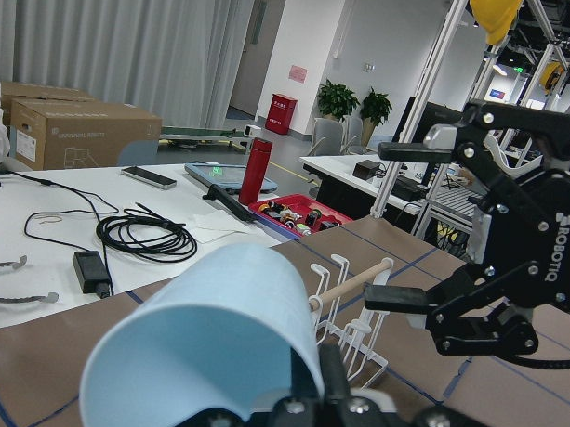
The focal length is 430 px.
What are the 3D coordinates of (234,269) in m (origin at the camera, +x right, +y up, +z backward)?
(-0.019, -0.022, -0.165)

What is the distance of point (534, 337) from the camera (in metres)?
0.257

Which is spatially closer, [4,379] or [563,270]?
[563,270]

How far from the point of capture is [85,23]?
3314 millimetres

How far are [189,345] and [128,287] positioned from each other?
714 millimetres

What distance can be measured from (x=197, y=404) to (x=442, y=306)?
156mm

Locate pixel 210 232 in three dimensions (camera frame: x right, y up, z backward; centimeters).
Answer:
(-20.0, -5.1, -116.2)

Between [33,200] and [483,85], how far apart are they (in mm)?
1657

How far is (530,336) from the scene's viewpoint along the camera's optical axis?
257 mm

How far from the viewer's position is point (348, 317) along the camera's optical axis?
82.6 centimetres

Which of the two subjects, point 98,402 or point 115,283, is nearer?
point 98,402

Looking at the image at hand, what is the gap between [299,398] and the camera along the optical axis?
116 mm

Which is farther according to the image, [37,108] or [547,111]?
[37,108]

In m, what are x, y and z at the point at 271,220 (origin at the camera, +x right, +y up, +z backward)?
(-0.042, -0.021, -1.289)

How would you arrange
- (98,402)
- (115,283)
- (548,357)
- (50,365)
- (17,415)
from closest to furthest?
(98,402)
(17,415)
(50,365)
(115,283)
(548,357)

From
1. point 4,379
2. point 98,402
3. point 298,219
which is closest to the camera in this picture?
point 98,402

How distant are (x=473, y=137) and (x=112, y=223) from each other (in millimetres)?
967

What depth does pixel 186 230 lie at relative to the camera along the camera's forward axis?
3.635 feet

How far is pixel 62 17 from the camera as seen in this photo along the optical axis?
317.6 cm

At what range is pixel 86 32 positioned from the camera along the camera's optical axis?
335.8 cm

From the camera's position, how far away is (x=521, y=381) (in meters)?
0.799

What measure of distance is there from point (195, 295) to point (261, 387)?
68mm

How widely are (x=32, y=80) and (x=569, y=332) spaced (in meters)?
3.588
